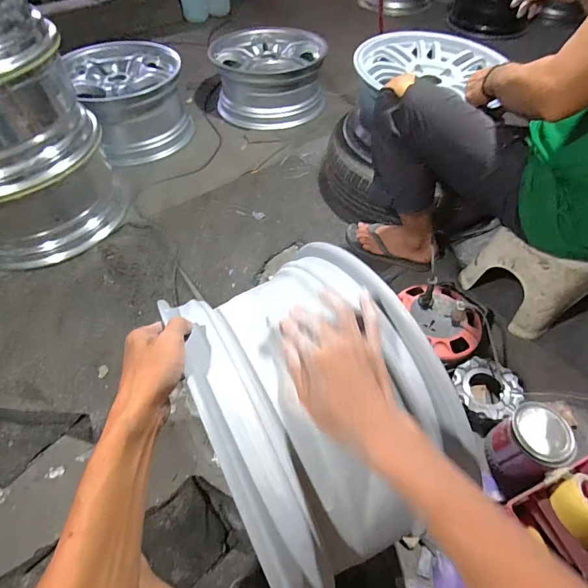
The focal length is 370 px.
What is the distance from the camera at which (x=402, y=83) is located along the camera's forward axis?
0.707 metres

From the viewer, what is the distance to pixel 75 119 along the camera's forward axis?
98.3 centimetres

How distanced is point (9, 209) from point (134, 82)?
2.025 ft

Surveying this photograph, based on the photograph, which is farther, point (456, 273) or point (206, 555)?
point (456, 273)

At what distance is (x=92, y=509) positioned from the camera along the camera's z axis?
274mm

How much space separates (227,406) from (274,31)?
64.48 inches

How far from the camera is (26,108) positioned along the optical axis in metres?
0.873

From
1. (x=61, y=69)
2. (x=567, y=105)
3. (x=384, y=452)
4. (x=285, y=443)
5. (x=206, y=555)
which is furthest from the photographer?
(x=61, y=69)

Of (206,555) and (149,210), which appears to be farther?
(149,210)

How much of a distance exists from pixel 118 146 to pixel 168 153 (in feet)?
0.525

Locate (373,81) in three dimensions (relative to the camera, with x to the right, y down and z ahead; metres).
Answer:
(0.193, -0.518, 0.913)

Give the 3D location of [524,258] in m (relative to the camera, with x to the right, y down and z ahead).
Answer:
(0.495, -0.076, 0.803)

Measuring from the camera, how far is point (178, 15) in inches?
78.57

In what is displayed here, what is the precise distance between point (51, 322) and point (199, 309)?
65.8 centimetres

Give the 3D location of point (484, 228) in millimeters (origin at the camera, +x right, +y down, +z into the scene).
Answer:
(554, -190, 1090)

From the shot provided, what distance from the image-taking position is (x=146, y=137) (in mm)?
1307

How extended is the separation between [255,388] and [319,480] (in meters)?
0.110

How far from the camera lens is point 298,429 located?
37.3 centimetres

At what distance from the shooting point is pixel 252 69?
1.368m

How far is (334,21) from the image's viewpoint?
2042mm

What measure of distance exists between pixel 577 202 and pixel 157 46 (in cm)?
143.4

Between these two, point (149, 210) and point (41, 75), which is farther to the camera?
point (149, 210)

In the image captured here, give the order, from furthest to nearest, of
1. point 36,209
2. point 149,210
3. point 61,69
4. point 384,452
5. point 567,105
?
1. point 149,210
2. point 36,209
3. point 61,69
4. point 567,105
5. point 384,452
